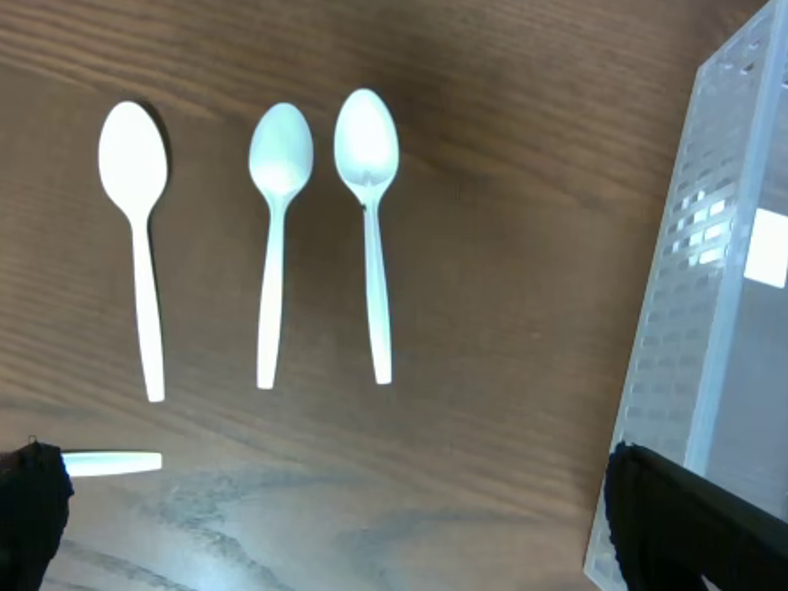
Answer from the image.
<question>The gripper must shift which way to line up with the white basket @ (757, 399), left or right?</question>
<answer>right</answer>
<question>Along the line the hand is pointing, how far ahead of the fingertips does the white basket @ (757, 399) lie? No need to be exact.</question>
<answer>8 in</answer>
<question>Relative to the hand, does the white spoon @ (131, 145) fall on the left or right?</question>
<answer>left</answer>
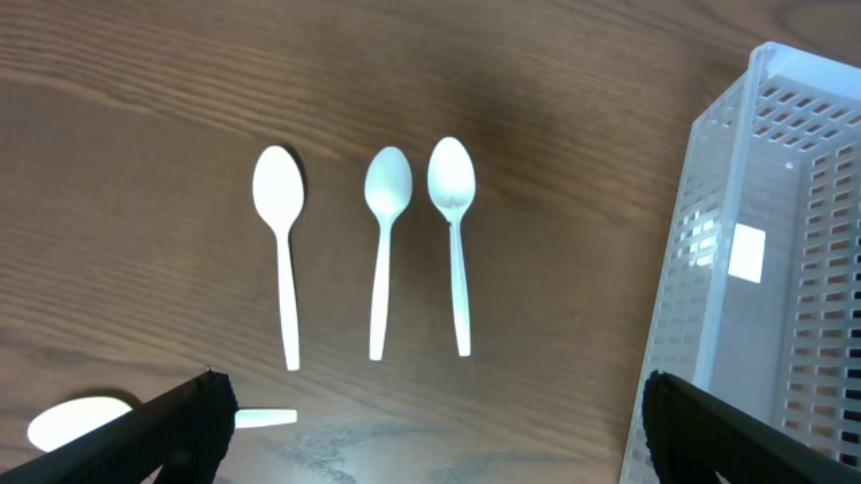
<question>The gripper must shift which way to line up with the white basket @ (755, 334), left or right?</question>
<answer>right</answer>
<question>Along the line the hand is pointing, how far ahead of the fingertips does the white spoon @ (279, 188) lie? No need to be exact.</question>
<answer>10 in</answer>
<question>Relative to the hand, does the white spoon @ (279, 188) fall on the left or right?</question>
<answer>left</answer>
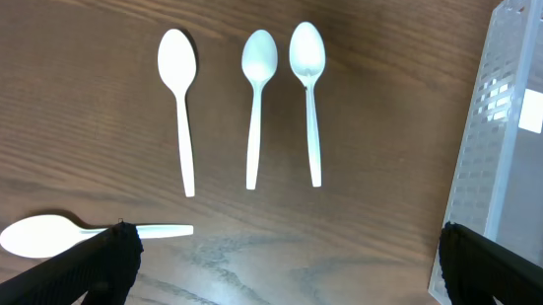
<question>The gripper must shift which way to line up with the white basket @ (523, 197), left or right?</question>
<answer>right</answer>
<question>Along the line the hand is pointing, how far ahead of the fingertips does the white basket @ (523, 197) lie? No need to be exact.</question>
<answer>8 in</answer>
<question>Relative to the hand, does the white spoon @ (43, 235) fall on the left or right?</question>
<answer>left</answer>
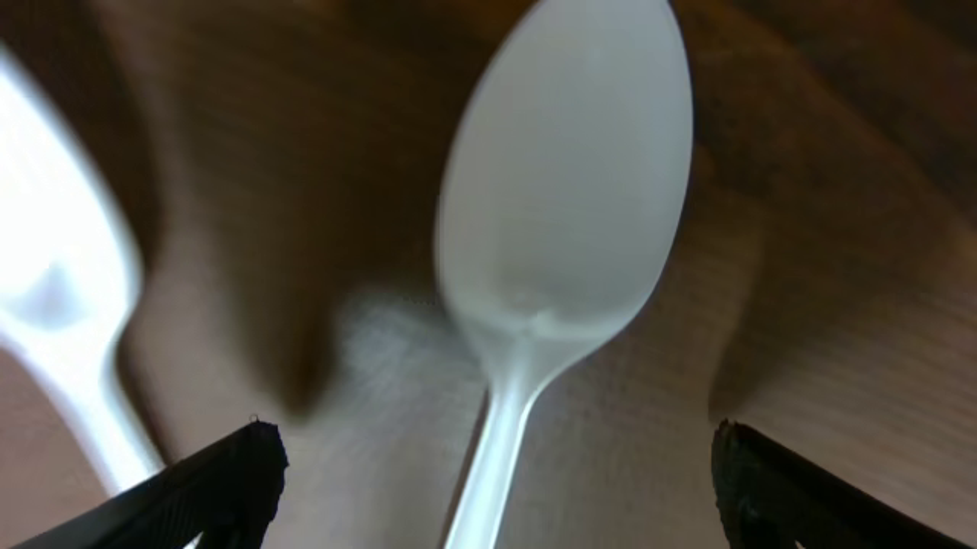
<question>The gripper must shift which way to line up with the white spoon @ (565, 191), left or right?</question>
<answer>right</answer>
